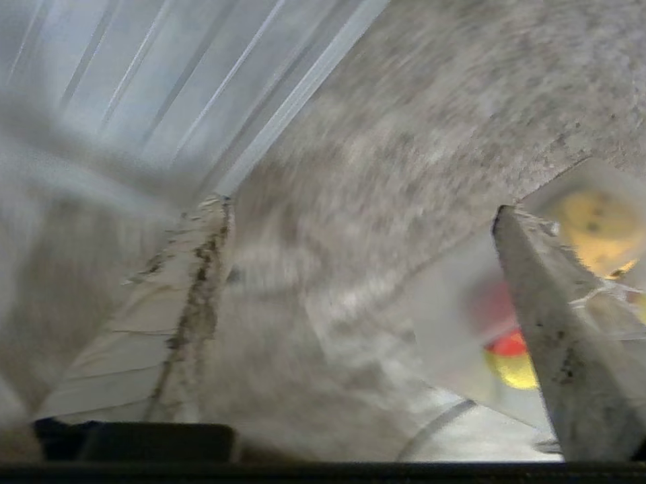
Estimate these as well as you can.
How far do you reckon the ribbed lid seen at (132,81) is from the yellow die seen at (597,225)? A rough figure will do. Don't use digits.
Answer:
Twenty-seven centimetres.
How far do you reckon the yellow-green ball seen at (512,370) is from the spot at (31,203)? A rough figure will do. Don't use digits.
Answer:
Thirty-six centimetres.
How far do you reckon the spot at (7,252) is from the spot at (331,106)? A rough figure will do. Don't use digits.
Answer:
Eighteen centimetres.
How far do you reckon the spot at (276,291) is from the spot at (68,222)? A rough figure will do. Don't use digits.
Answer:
Thirteen centimetres.
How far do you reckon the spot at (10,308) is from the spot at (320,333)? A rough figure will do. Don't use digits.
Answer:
Twenty-one centimetres.
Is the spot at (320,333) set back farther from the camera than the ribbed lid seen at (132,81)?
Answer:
Yes.
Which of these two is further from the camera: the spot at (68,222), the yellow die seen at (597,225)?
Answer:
The yellow die seen at (597,225).
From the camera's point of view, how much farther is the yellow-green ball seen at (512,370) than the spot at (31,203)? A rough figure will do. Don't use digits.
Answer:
Fifteen centimetres.
